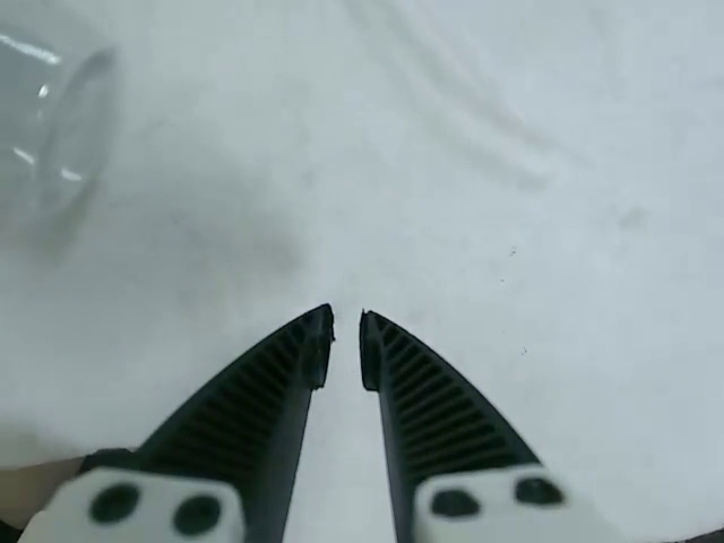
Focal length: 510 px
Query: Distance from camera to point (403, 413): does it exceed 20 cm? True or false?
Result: false
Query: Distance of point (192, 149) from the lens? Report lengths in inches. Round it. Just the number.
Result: 6
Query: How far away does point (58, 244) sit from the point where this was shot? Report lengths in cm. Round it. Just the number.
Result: 15
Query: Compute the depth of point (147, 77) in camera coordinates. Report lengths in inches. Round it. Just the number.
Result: 5
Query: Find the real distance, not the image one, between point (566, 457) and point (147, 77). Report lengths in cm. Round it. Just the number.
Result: 19
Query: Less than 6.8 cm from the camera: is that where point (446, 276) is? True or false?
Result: false
